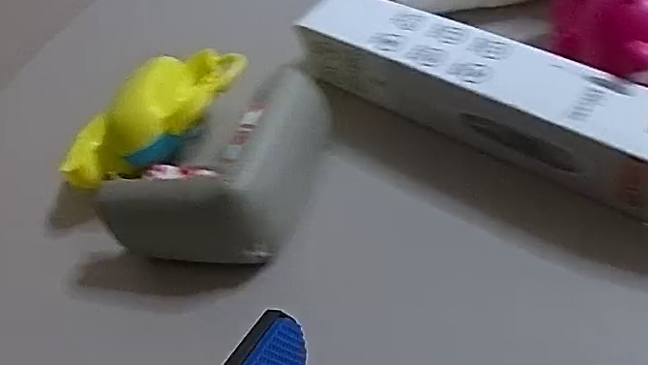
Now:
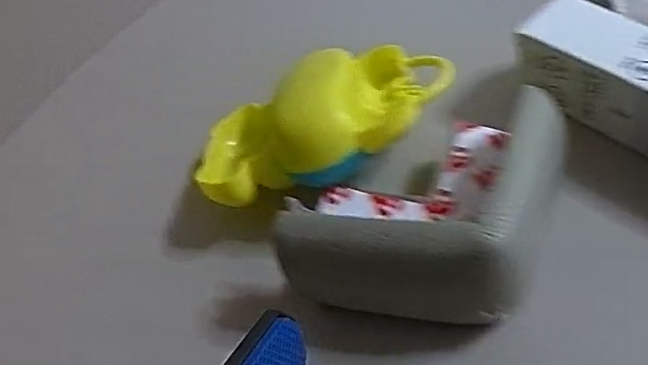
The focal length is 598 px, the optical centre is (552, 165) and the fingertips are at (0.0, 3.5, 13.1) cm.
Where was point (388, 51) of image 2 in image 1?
[204, 54]
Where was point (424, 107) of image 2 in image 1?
[217, 94]
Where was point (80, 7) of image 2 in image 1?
out of view
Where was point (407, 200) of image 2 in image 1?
[203, 169]
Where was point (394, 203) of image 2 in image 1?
[185, 171]
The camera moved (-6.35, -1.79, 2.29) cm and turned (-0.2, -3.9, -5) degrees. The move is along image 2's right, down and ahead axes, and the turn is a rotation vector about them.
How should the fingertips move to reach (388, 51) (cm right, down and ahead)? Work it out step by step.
Same point in image 1: (204, 54)
Lens distortion: too large to triangulate
Estimated depth ≈ 16.8 cm
Right of the camera ≈ -4.8 cm
Down from the camera ≈ -3.3 cm
Offset = (right, down, depth) - fingertips = (-4.8, -3.3, 16.8) - (0.0, 3.5, 13.1) = (-4.8, -6.8, 3.7) cm
Between the fingers? no
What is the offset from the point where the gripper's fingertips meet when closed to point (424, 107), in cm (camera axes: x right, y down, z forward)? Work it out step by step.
Same point in image 1: (217, 94)
Lens distortion: too large to triangulate
Estimated depth ≈ 19.5 cm
Right of the camera = (x - centre x) · depth / focal length = (424 - 552) · 19.5 / 598 = -4.2 cm
Down from the camera = (y - centre y) · depth / focal length = (107 - 165) · 19.5 / 598 = -1.9 cm
Offset = (right, down, depth) - fingertips = (-4.2, -1.9, 19.5) - (0.0, 3.5, 13.1) = (-4.2, -5.4, 6.4) cm
Between the fingers? no
